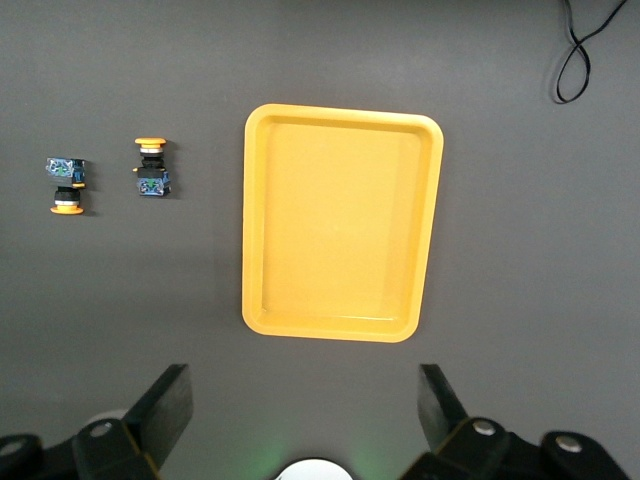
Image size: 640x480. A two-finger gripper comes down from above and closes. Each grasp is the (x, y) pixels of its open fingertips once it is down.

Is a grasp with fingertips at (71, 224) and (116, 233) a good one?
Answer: No

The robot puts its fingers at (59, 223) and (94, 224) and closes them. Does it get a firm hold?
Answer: No

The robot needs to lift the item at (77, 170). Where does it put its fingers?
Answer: [[66, 153], [75, 215]]

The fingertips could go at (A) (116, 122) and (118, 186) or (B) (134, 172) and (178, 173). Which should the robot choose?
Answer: B

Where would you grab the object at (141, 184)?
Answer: [[151, 134], [151, 197]]

